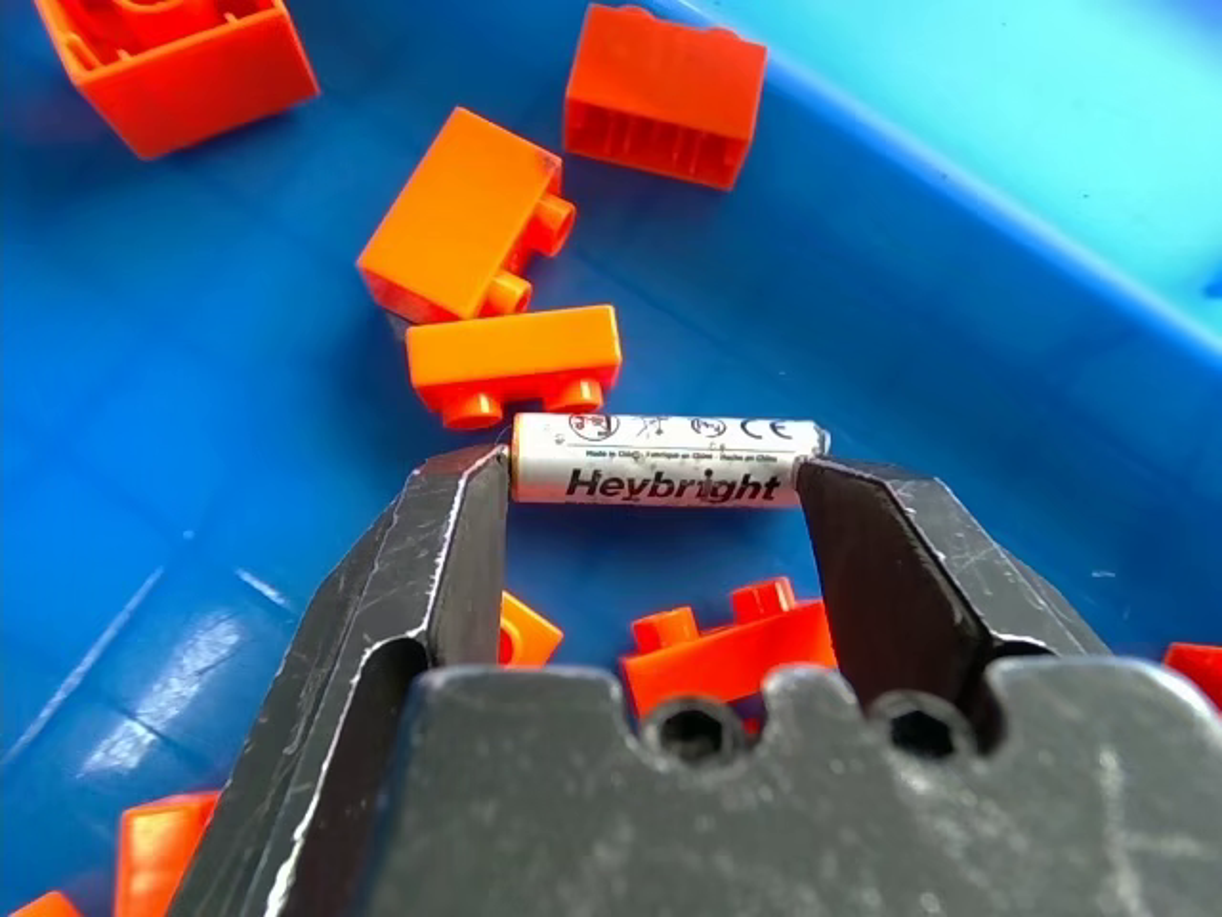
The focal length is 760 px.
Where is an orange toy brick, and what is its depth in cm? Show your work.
Location: (478, 209)
Endpoints: (401, 191), (526, 265)
Apparent span = sqrt((526 - 401)^2 + (265 - 191)^2) = 145 px
Actual span ≈ 2.2 cm
Depth = focal length * actual span / apparent span = 760 * 2.2 / 145 = 11.5 cm
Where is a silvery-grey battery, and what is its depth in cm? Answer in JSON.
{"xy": [569, 457], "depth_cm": 10.9}
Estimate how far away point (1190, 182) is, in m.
0.142
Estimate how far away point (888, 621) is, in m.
0.083
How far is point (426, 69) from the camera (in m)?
0.136
